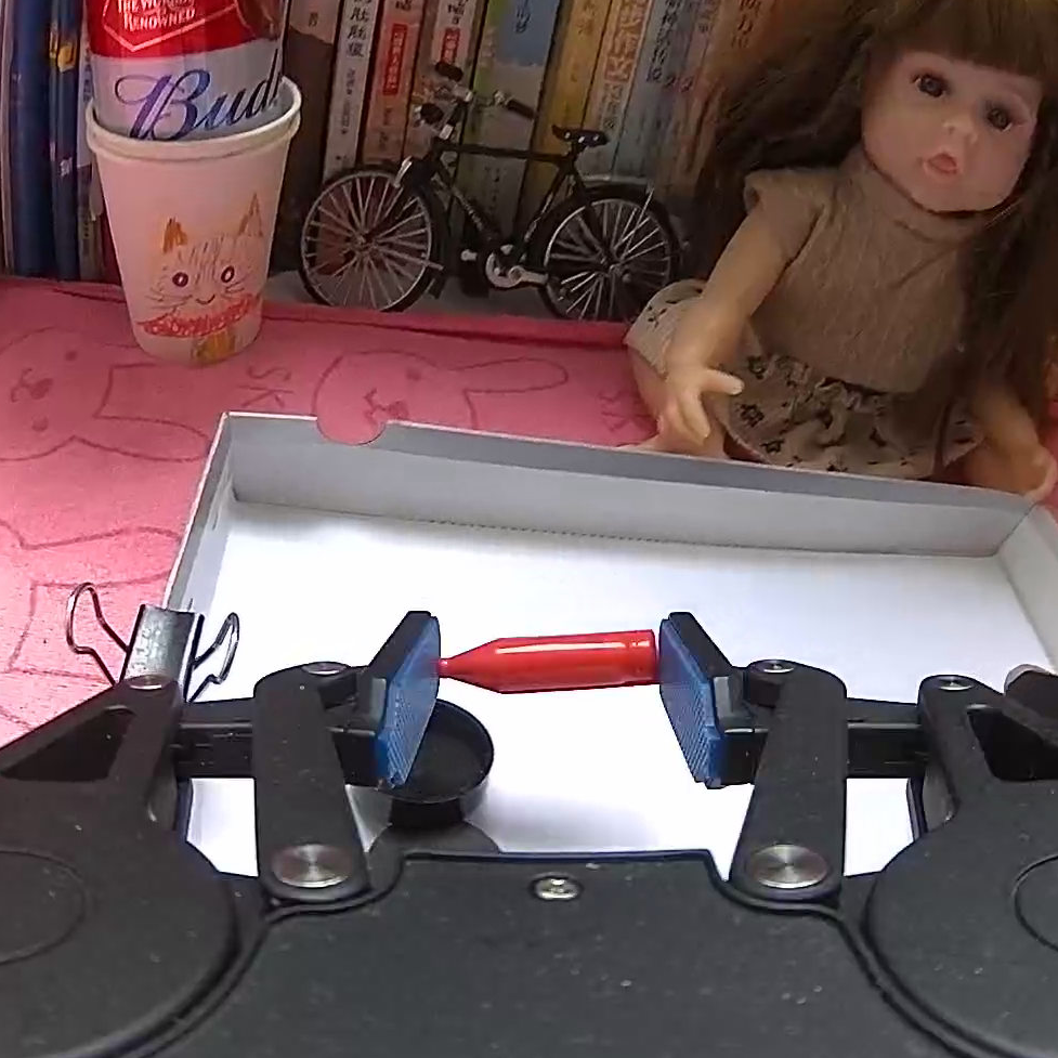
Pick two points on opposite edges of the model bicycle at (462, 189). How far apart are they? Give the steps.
Physical size ≈ 14.5 cm
Edge pixels: (326, 183), (654, 198)
Apparent size = √((654 - 326)² + (198 - 183)²) = 328 px
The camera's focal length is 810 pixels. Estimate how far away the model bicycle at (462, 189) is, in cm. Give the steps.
Depth = focal length · physical size / apparent size = 810 · 14.5 / 328 = 35.8 cm
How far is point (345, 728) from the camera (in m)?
0.097
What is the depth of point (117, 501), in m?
0.224
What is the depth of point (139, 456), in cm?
24.1
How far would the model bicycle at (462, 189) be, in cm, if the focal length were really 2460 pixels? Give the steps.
Depth = focal length · physical size / apparent size = 2460 · 14.5 / 328 = 108.8 cm
